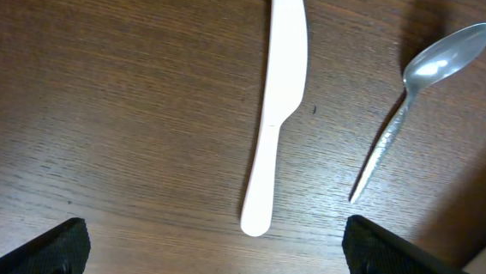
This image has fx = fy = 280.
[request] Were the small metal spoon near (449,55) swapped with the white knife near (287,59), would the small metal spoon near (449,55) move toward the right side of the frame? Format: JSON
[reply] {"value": "no"}
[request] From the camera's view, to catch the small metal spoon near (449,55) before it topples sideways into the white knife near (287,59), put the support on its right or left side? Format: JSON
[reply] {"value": "left"}
